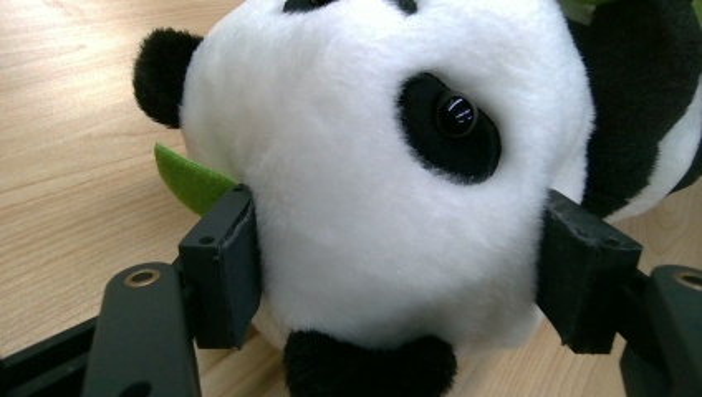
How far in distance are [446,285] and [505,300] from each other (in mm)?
13

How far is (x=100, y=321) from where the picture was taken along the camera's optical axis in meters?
0.06

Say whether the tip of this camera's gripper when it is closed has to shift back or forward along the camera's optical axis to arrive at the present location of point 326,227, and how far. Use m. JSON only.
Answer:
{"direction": "back", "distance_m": 0.026}

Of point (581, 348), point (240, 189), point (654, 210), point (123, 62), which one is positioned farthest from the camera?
point (654, 210)

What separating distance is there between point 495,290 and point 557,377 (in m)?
0.11

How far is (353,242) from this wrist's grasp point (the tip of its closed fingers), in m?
0.03

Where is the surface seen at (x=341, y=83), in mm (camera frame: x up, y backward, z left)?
(27, -83, 2)

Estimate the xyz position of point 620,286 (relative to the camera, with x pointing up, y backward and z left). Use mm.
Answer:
(-16, -64, -49)

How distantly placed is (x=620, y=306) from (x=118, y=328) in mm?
85

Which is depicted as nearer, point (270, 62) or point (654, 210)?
point (270, 62)

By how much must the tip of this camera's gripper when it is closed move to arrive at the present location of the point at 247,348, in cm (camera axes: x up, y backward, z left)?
(-4.9, -0.9, 4.5)

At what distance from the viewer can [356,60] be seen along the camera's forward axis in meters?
0.08

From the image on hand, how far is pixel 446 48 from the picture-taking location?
8.4 cm

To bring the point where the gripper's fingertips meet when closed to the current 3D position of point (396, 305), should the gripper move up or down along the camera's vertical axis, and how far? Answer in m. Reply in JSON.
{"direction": "down", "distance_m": 0.023}

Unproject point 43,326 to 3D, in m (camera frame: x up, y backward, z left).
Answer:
(-0.039, -0.108, 0.093)

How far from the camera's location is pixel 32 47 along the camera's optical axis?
0.17 meters

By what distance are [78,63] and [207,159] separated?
0.405ft

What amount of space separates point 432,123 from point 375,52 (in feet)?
0.07

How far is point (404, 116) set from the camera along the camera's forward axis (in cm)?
8.4

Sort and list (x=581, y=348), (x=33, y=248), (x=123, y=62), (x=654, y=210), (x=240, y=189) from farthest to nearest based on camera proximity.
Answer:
(x=654, y=210), (x=123, y=62), (x=33, y=248), (x=240, y=189), (x=581, y=348)

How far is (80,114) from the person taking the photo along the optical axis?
0.15 m

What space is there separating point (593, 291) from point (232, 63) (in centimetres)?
9.9

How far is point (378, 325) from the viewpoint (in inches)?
3.09

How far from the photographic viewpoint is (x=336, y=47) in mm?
83

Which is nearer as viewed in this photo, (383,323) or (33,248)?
(383,323)

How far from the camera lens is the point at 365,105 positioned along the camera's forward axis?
0.08m
